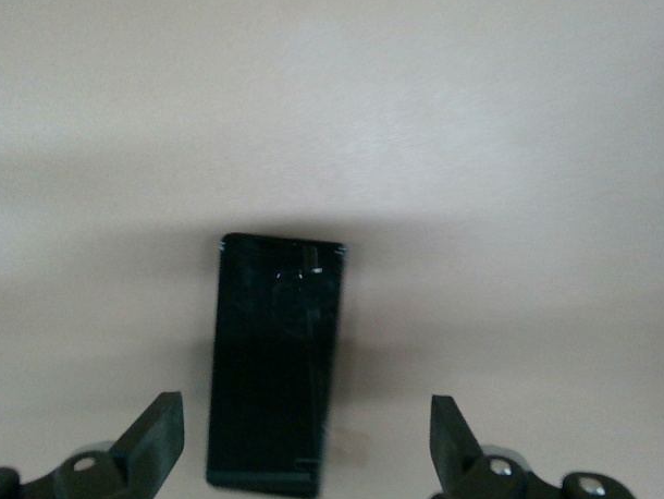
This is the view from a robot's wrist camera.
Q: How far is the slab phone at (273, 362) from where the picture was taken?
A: 0.240 m
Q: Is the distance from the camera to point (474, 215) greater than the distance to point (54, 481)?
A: Yes
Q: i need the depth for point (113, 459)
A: 0.113 m
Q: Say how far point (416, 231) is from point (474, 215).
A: 0.034 m
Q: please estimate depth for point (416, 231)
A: 0.245 m
